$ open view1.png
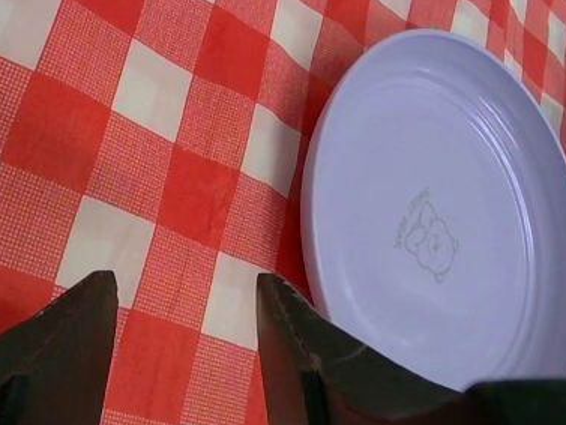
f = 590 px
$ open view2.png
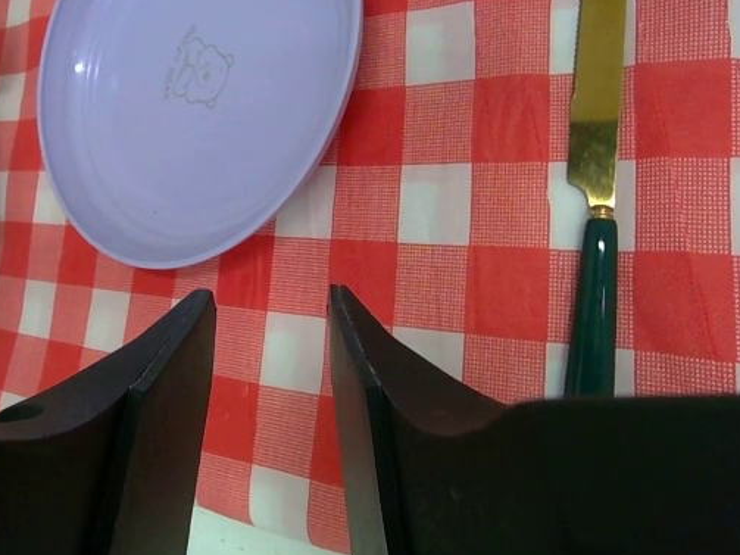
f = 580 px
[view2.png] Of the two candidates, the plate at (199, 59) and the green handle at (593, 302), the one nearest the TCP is the green handle.
